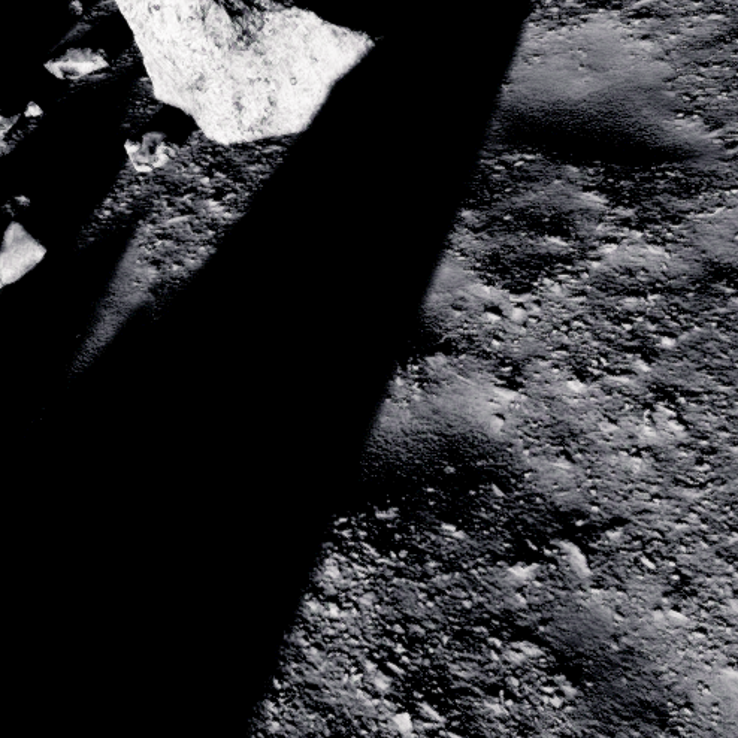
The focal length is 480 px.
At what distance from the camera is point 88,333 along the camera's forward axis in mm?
3579

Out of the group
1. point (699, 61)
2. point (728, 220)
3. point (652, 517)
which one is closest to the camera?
point (652, 517)

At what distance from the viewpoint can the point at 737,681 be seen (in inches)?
79.0

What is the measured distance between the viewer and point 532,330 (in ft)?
9.66

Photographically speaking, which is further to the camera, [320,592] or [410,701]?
[320,592]

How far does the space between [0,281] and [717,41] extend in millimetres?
5835

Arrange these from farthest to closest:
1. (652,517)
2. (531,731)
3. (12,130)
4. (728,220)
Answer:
1. (12,130)
2. (728,220)
3. (652,517)
4. (531,731)

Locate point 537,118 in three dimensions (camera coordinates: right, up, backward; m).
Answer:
(1.28, 1.90, -3.74)

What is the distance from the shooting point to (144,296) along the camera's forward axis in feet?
12.0

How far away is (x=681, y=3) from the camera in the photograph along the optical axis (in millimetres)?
3929

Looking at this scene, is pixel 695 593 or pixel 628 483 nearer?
pixel 695 593

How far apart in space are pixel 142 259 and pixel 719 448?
407 cm

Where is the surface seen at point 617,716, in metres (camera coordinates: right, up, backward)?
(1.07, -1.50, -2.04)

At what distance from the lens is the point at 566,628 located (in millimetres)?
2222

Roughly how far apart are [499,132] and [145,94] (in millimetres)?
3585

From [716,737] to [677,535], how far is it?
0.79m

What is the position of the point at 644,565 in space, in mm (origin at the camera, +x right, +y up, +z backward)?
(1304, -936, -2269)

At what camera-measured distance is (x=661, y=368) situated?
2.66 meters

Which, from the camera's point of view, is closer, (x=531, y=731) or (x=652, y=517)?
(x=531, y=731)

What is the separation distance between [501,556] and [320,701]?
1.12m

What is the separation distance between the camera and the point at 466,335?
9.97 feet

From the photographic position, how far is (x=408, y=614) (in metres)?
2.35

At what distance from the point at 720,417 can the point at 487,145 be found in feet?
8.17
